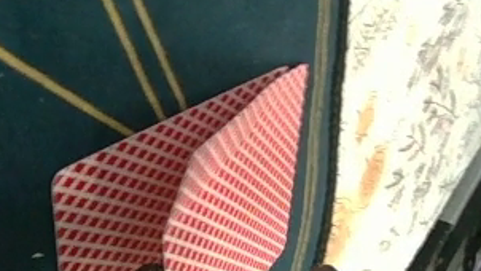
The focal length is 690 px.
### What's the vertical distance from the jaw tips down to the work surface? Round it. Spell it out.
Three centimetres.

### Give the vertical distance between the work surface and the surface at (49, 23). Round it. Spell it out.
Zero centimetres.

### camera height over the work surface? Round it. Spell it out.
Nine centimetres.

